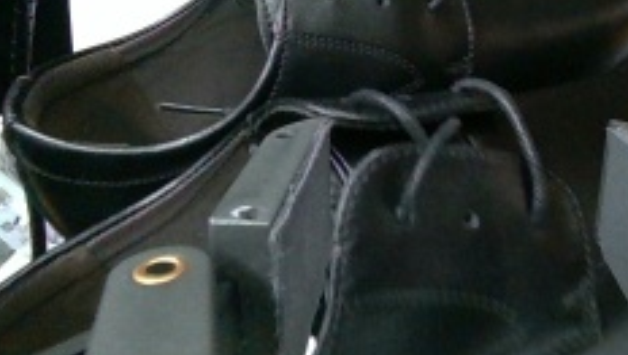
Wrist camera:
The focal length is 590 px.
Query: Let me know the depth of the surface at (201, 302). No need to be exact.
Result: Roughly 64 mm from the viewpoint.
Query: Tell me which of the surface at (558, 63) and the surface at (131, 25) sits nearer to the lens.
Result: I'd say the surface at (558, 63).
Query: How far are the surface at (282, 9) and the surface at (548, 14) from each other? No need to be exact.
Result: Around 104 mm, point to point.
Query: The surface at (131, 25) to the surface at (212, 31), how far? No need to be exact.
Result: Just about 240 mm.
Query: Give the depth of the surface at (548, 14) relative to the camera. No need to be exact.
Result: Its depth is about 213 mm.
